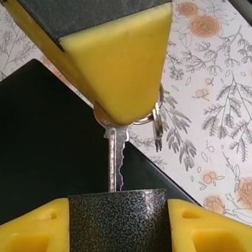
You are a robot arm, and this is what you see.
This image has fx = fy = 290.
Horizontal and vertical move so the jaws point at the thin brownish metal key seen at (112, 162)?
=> Left: 3 mm, then up: 14 mm.
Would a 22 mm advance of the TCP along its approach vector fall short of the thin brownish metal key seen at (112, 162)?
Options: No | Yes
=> No
